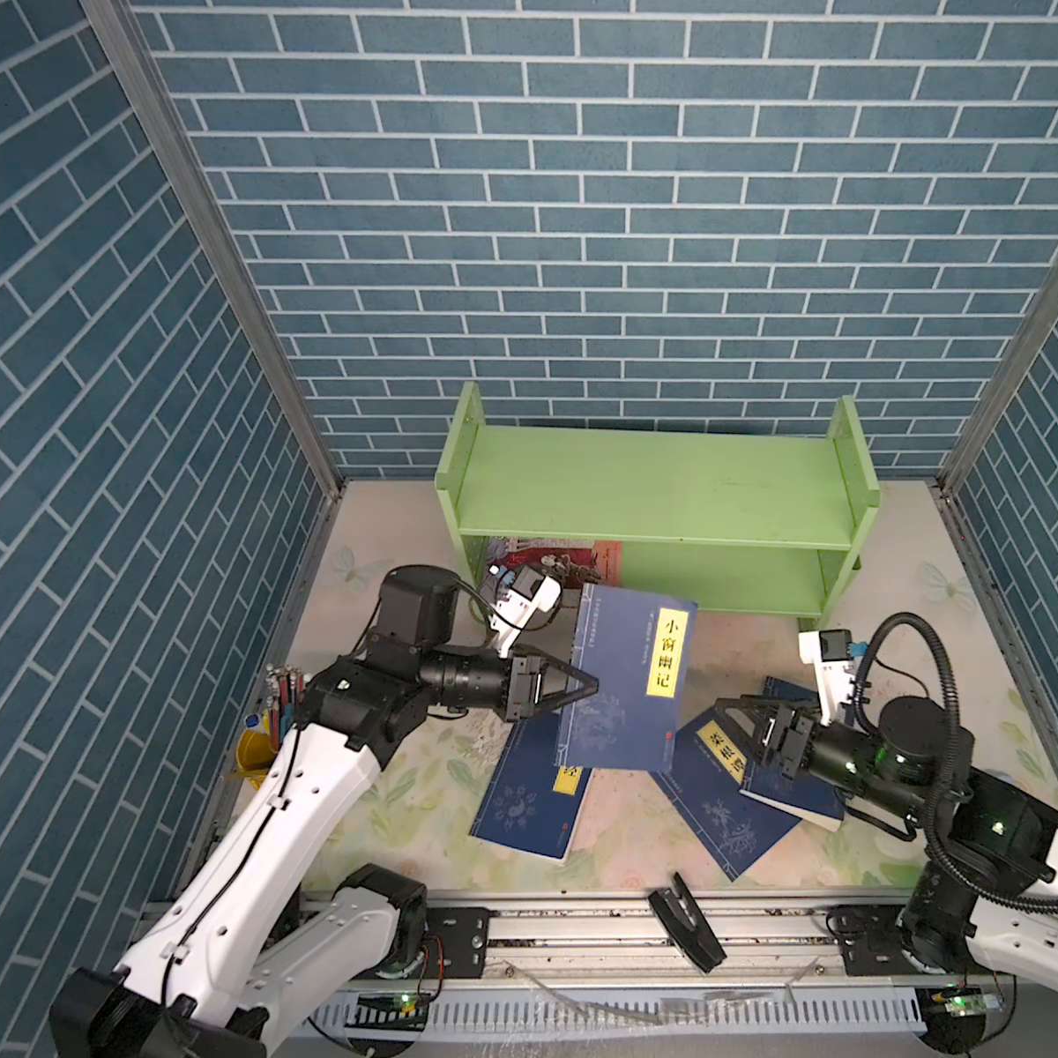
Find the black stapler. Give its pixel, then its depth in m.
(681, 915), 0.760 m
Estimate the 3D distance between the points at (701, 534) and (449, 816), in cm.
49.6
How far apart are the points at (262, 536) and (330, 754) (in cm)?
69.6
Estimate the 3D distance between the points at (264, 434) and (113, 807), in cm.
58.6
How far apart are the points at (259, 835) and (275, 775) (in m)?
0.04
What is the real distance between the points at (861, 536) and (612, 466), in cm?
33.1
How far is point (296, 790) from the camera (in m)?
0.46
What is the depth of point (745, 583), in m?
0.96
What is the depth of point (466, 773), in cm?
88.7
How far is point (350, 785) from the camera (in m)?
0.49
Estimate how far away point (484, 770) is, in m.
0.89
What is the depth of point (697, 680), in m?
0.97
